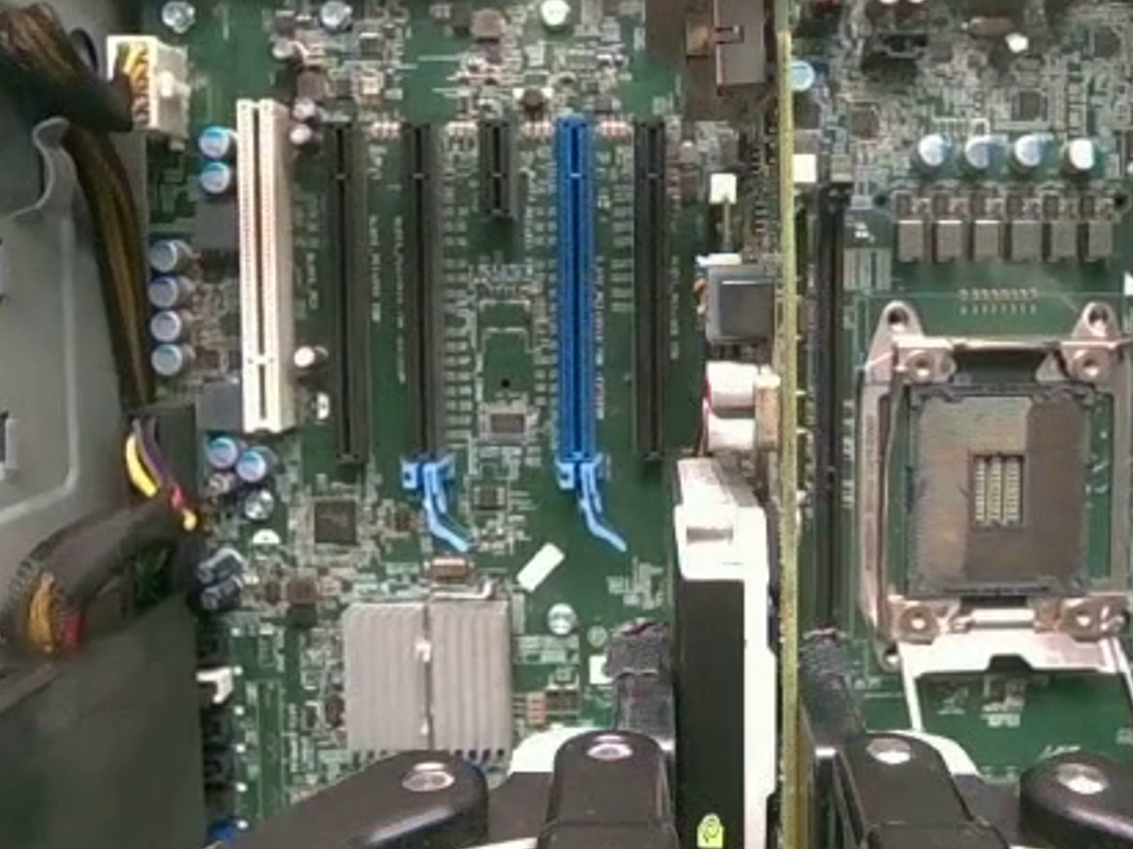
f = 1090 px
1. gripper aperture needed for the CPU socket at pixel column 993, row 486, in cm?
~7.7 centimeters
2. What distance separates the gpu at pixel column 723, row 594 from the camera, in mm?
~122 millimeters
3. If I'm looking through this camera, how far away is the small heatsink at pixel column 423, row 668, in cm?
~29.1 centimeters
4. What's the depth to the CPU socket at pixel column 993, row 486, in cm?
~29.8 centimeters
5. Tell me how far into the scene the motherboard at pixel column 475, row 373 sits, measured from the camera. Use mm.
~294 millimeters
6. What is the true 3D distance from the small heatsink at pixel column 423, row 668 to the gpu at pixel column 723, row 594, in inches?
~7.6 inches
